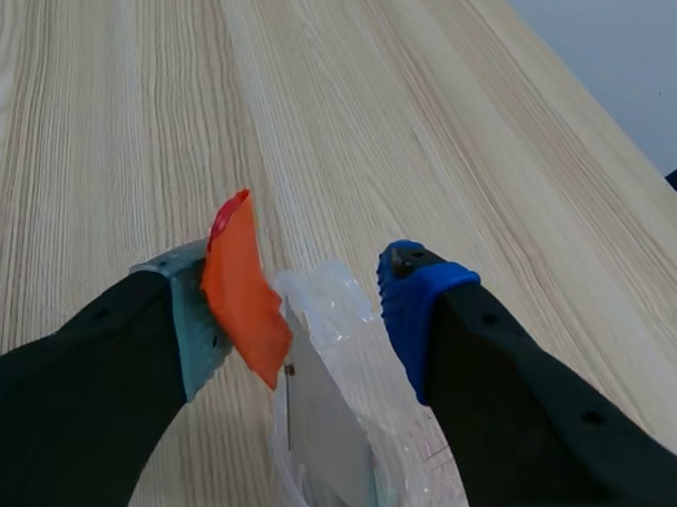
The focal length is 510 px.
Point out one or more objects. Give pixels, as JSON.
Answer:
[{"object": "red-orange clip", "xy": [245, 291]}, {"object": "grey metal strip", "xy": [326, 430]}]

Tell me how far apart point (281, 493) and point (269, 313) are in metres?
0.167

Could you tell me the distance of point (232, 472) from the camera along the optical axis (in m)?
0.245

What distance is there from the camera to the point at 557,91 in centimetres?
54.8

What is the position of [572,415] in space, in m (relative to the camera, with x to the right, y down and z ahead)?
(0.027, 0.018, 0.056)

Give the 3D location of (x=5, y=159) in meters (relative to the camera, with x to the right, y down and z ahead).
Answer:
(-0.216, -0.061, 0.333)

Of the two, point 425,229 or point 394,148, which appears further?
point 394,148

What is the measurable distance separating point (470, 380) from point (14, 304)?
276mm

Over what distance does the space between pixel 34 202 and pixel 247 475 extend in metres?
0.213

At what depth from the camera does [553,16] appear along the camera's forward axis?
2.220 feet

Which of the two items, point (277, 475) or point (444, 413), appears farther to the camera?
point (277, 475)

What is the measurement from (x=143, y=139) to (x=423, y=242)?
0.712ft

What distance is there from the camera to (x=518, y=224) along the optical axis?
398 millimetres

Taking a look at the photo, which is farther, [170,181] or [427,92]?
[427,92]

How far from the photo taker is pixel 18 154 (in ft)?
1.110

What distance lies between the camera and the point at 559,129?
1.642 ft

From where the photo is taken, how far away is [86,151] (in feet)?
1.153

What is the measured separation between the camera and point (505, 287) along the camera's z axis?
354 millimetres
